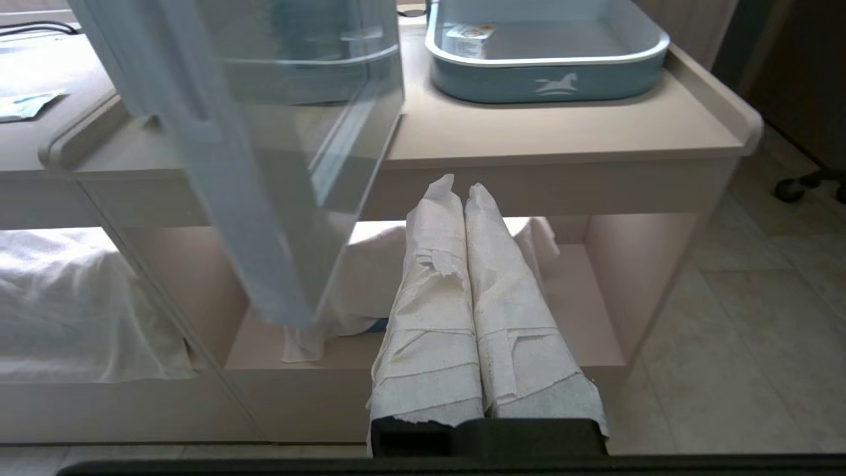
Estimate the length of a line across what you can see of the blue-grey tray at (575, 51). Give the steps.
Actual size ≈ 32.4 cm
Endpoints: (428, 51), (666, 51)
Apparent size = 666 - 428 = 238 px
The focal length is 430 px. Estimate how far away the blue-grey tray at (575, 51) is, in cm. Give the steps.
Distance from the camera = focal length * actual size / apparent size = 430 * 32.4 / 238 = 58.5 cm
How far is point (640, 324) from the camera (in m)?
0.776
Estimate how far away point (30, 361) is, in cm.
92.9
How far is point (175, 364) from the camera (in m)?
0.896
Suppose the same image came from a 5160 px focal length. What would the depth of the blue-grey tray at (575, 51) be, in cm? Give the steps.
Distance from the camera = focal length * actual size / apparent size = 5160 * 32.4 / 238 = 702.5 cm
